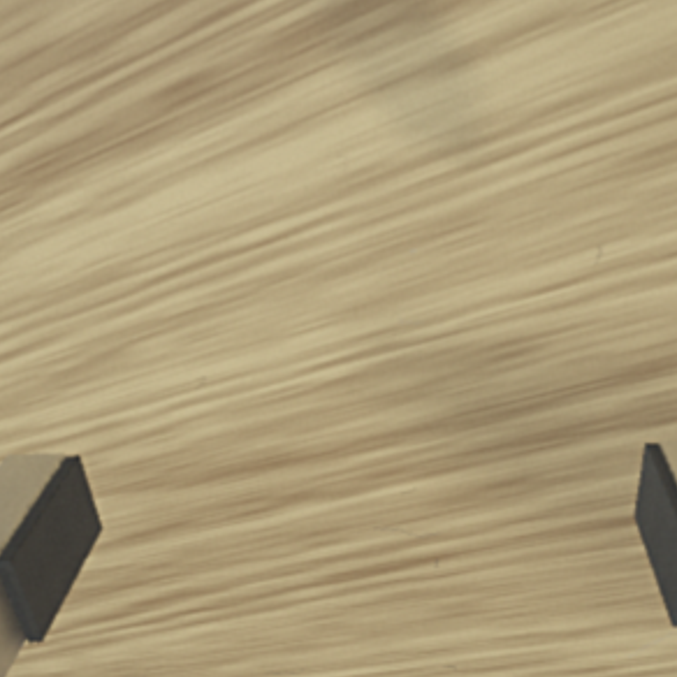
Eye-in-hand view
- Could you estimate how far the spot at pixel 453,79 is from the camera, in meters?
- Its depth is about 0.123 meters.
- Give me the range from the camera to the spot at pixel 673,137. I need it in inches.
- The depth is 4.5 inches.
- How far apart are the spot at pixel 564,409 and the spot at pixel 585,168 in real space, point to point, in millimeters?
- Straight line: 53 millimeters.
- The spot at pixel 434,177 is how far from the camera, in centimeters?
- 13.2 centimeters from the camera.
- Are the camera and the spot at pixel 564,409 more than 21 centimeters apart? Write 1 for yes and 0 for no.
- 0
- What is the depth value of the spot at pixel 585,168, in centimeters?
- Estimated at 12.3 centimeters.
